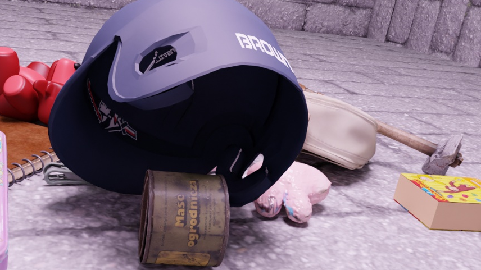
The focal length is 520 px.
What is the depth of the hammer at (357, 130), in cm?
85.5
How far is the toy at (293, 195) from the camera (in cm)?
65.2
